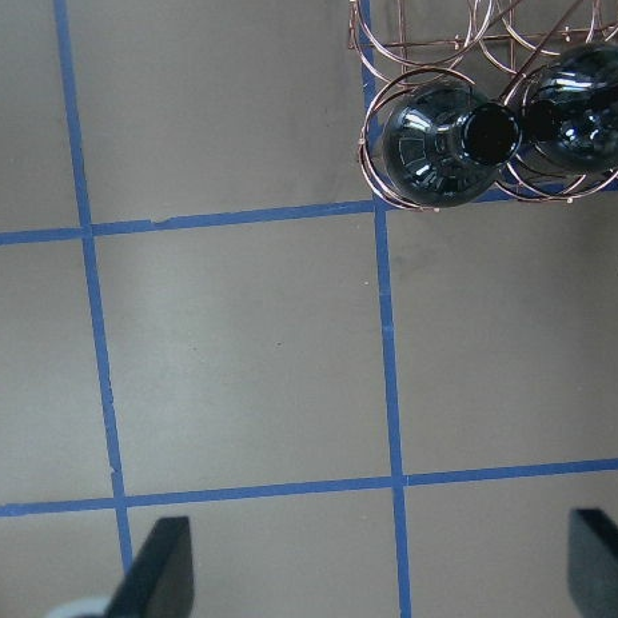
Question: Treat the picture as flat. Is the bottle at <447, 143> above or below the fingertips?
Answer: In the picture, the bottle at <447, 143> is above the fingertips.

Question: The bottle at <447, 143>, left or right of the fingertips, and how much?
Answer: I'd say 4.1 cm to the right.

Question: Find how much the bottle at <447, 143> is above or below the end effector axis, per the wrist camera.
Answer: You need 11.7 cm up.

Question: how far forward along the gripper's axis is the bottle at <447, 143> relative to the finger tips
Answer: Close to 13.1 cm.

